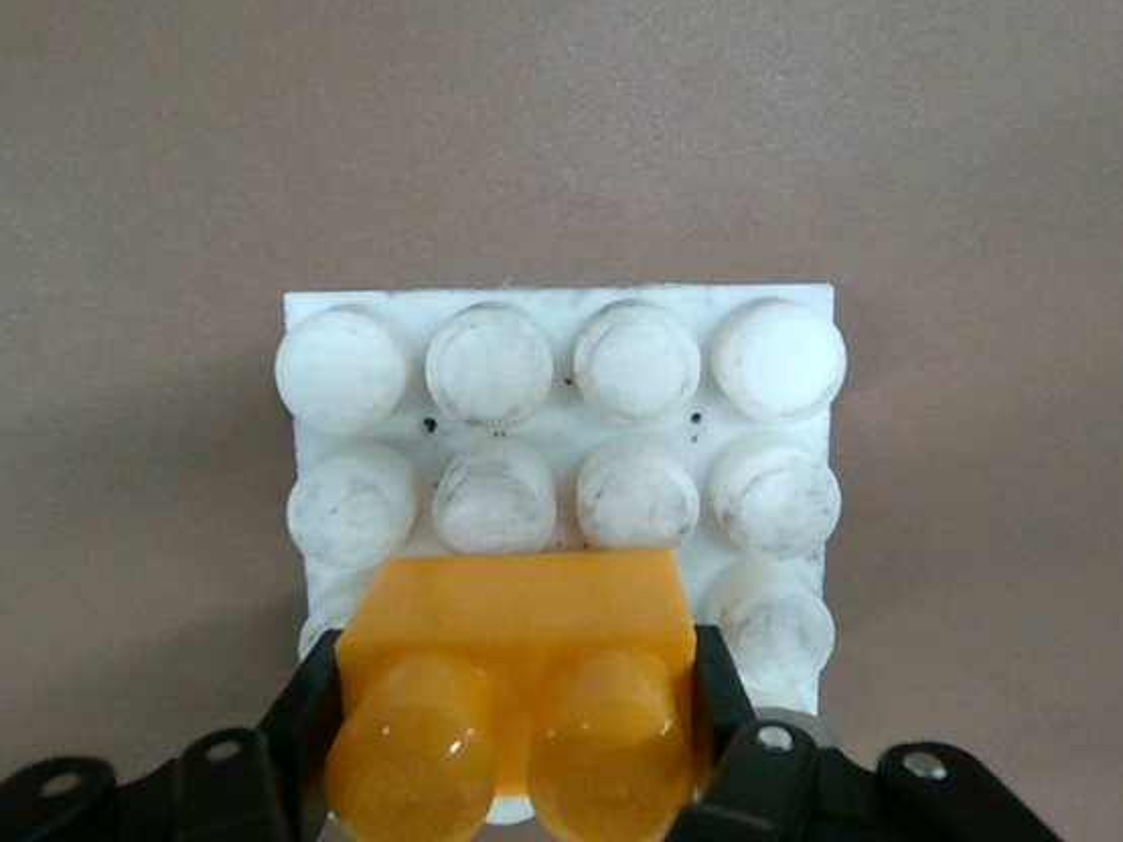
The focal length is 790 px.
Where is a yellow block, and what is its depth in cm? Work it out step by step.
Location: (507, 674)
Endpoints: (343, 696), (690, 696)
Size in pixels = 690 - 343 = 347 px
Physical size ≈ 6.0 cm
Depth = focal length × physical size / size in pixels = 790 × 6.0 / 347 = 13.7 cm
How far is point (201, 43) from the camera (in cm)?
17.2
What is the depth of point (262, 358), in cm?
18.4
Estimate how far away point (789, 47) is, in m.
0.18
